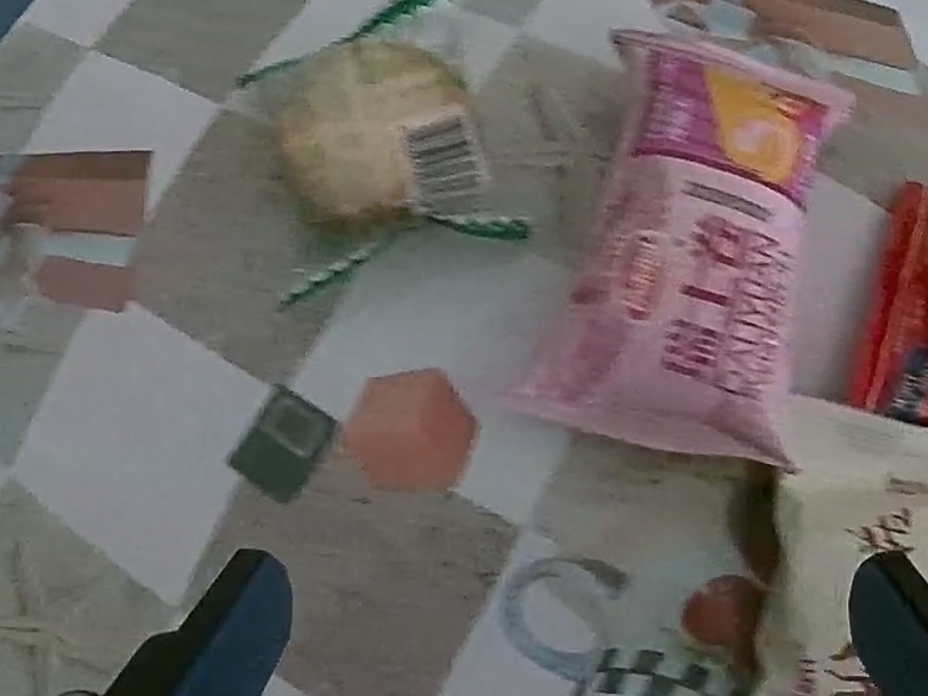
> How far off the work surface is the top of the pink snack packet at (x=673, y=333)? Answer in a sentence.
It reaches 36 millimetres.
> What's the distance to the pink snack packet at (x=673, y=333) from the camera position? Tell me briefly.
145 millimetres.
